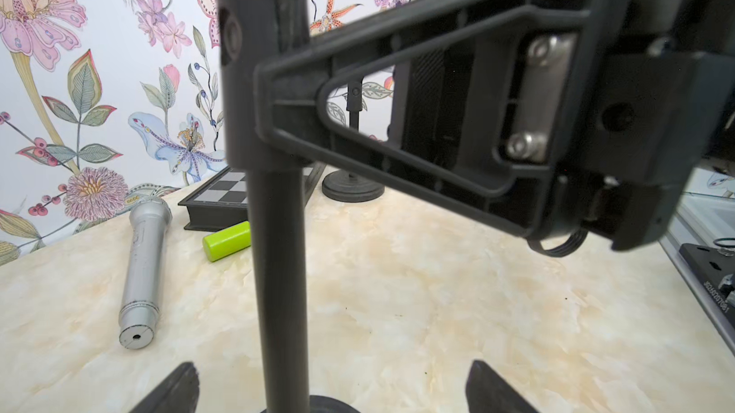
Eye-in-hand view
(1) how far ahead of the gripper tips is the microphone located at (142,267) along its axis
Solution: About 19.2 centimetres
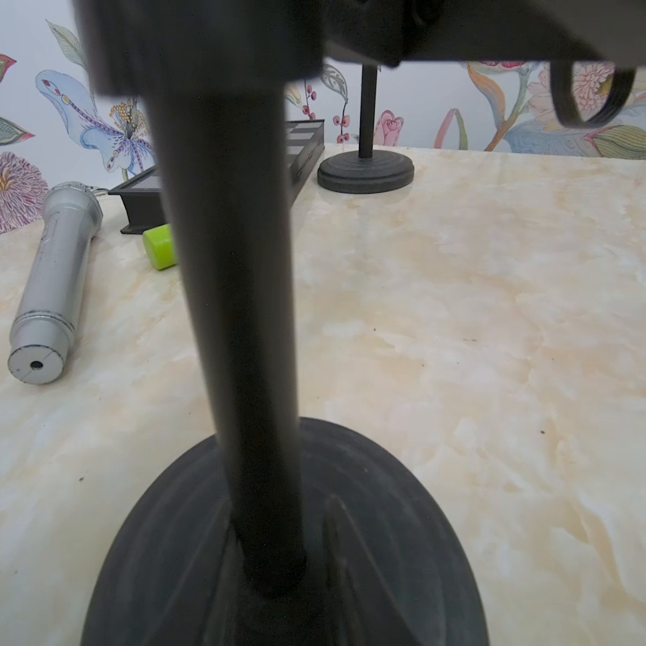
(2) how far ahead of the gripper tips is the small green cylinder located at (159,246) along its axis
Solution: About 21.3 centimetres
